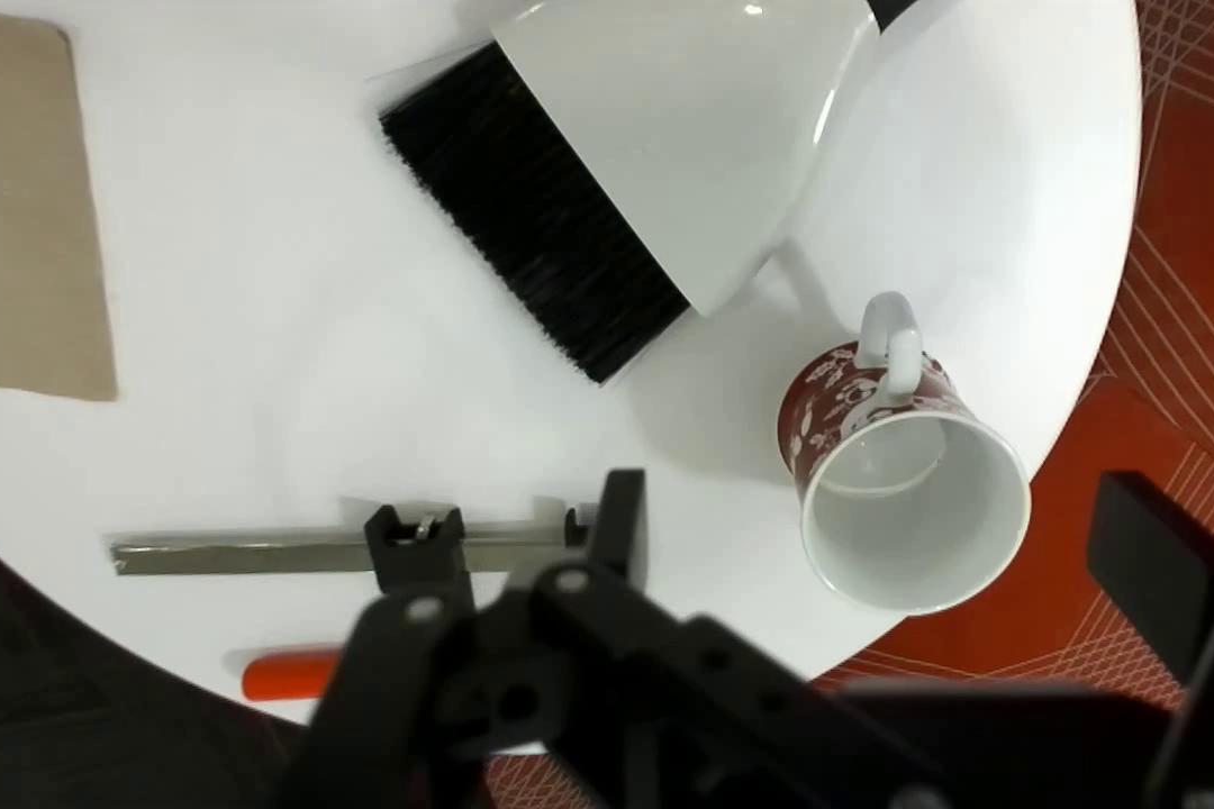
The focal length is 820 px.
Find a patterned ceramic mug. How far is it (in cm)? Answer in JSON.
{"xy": [912, 481], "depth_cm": 42.3}
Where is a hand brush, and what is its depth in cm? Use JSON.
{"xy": [607, 144], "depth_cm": 33.3}
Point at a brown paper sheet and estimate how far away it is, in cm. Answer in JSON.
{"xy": [47, 324], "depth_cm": 37.2}
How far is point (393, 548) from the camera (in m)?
0.406
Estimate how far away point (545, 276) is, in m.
0.358
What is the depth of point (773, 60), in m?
0.325
